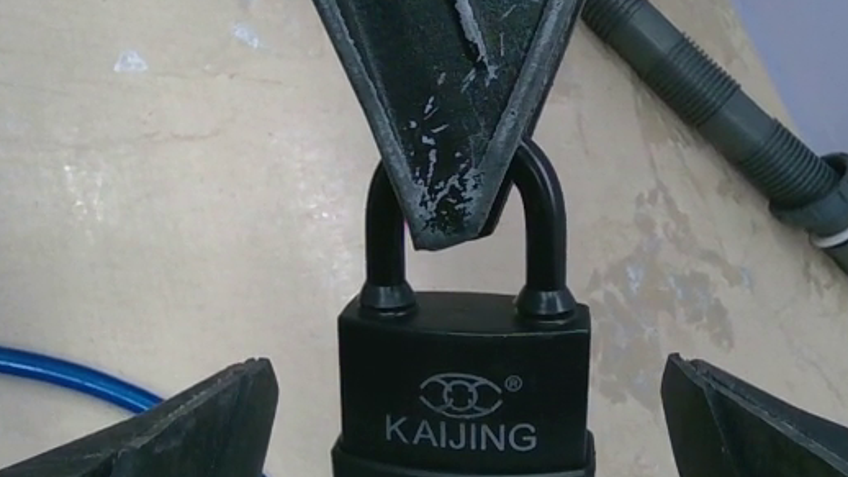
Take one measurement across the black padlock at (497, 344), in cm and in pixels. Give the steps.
Actual size ≈ 5.1 cm
Edge pixels: (340, 350), (589, 341)
Size in pixels = √((589 − 340)² + (350 − 341)²) = 249 px
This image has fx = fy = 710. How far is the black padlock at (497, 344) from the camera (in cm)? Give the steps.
Distance from the camera = focal length × actual size ÷ size in pixels = 710 × 5.1 ÷ 249 = 14.5 cm
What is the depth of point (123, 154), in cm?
38.1
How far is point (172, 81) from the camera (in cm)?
40.9
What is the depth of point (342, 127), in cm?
44.2
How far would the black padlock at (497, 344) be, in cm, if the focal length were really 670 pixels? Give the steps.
Distance from the camera = focal length × actual size ÷ size in pixels = 670 × 5.1 ÷ 249 = 13.7 cm
